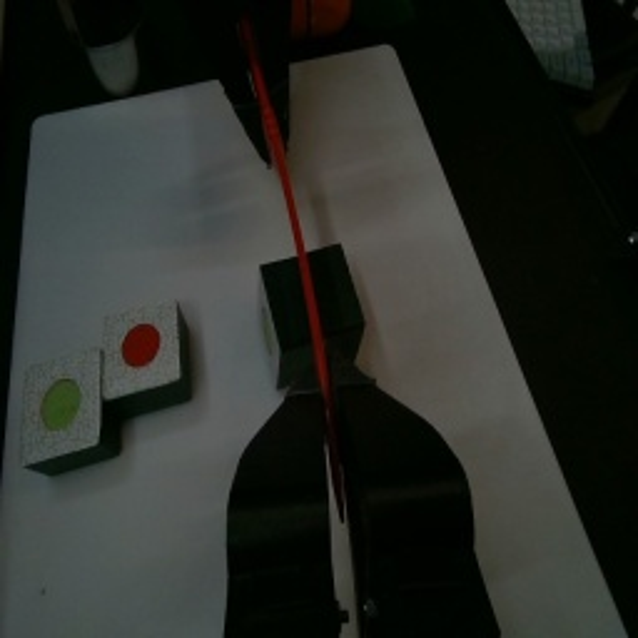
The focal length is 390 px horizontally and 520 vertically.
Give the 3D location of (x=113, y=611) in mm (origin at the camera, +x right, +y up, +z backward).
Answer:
(-92, -96, -169)

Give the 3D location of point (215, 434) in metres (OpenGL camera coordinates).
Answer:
(-0.052, -0.041, -0.194)

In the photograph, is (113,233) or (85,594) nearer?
(85,594)

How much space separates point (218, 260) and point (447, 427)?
0.479 ft

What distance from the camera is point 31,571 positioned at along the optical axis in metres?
0.17

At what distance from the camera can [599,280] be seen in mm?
225

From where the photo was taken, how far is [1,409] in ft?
0.65

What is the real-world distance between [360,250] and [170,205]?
0.394ft

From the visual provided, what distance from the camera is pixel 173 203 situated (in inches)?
9.46

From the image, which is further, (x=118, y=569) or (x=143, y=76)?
(x=143, y=76)

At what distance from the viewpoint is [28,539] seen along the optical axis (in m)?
0.18

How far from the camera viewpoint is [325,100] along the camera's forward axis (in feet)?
0.88

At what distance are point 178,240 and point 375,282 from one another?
12.0 centimetres

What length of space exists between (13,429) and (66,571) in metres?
0.06

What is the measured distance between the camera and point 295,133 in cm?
25.8

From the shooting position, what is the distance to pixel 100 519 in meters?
0.18

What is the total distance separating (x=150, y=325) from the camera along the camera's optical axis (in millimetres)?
187

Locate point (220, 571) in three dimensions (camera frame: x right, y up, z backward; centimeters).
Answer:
(-4.5, -8.4, -17.3)

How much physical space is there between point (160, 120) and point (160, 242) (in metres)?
0.07

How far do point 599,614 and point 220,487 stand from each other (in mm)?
177
